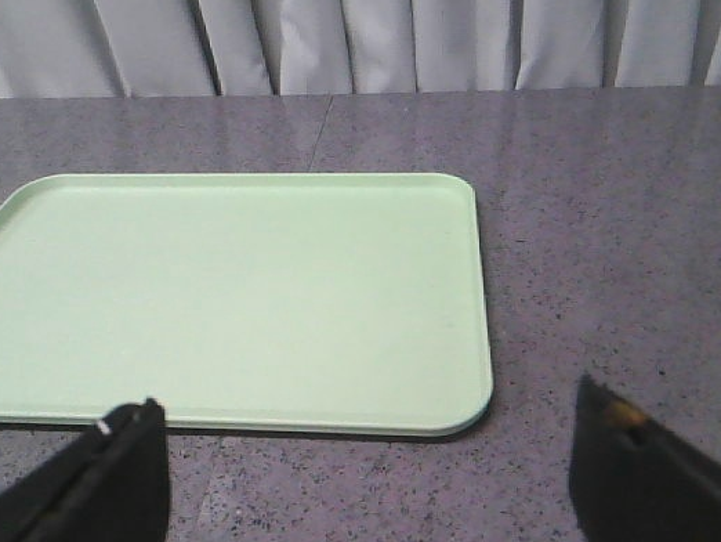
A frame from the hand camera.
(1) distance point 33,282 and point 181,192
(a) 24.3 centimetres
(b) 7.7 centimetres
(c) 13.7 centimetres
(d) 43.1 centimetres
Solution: c
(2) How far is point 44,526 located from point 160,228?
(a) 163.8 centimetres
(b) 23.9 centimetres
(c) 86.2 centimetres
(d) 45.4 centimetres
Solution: d
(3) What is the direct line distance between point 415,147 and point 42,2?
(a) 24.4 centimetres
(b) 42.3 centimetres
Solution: b
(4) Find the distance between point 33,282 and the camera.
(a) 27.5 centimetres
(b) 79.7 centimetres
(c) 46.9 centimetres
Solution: c
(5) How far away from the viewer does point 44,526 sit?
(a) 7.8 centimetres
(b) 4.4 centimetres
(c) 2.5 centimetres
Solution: a
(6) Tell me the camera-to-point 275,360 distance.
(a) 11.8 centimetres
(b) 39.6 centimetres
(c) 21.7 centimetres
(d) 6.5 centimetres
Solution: b
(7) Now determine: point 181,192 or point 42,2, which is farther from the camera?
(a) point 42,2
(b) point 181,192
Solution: a
